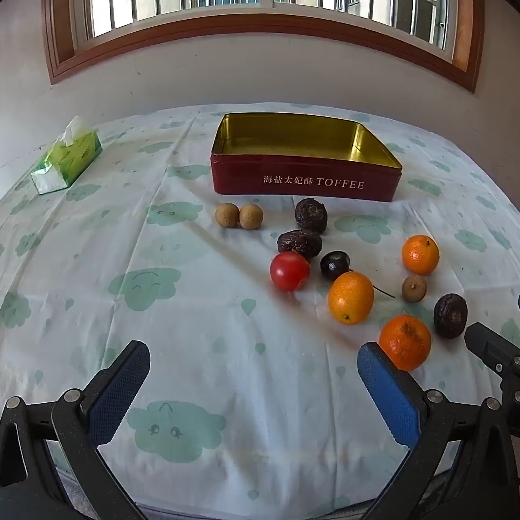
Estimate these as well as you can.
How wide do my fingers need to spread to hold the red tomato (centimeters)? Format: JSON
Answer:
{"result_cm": 3.0}
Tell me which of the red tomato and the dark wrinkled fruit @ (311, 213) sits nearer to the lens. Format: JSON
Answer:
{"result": "red tomato"}
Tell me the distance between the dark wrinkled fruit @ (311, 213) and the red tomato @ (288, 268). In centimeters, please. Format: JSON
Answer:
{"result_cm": 7.5}
